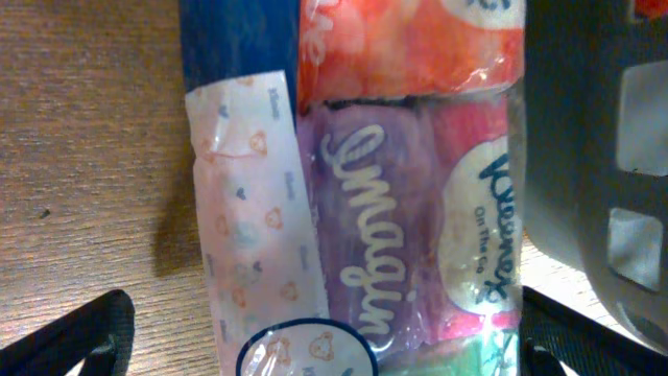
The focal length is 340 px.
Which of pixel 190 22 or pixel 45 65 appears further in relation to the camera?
pixel 45 65

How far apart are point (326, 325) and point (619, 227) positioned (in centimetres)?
8.1

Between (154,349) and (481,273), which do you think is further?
(154,349)

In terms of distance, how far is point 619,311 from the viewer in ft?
0.317

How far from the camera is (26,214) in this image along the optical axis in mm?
100

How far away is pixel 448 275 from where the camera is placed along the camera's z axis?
0.065m

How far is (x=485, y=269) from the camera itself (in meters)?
0.066

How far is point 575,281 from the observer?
0.155 metres

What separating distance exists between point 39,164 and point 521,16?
0.422ft

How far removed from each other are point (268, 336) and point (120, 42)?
0.093m

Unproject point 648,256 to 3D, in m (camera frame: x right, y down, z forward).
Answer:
(0.076, 0.016, 0.081)

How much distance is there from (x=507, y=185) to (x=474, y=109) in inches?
0.63

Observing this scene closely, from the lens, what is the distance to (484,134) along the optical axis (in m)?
0.062

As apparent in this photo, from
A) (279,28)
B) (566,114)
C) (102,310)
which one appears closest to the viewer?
(279,28)

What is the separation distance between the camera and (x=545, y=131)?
0.366 feet

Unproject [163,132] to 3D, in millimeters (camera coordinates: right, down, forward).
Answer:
(-53, -18, 105)

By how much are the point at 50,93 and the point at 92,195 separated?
3.1 centimetres

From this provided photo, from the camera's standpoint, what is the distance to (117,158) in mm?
103

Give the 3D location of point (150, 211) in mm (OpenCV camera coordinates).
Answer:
(-59, 7, 108)

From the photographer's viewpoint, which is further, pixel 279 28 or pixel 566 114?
pixel 566 114

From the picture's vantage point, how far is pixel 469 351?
7.1 centimetres

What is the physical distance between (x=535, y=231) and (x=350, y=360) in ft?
0.355

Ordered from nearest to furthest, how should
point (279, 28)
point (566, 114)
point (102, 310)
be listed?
point (279, 28) < point (102, 310) < point (566, 114)
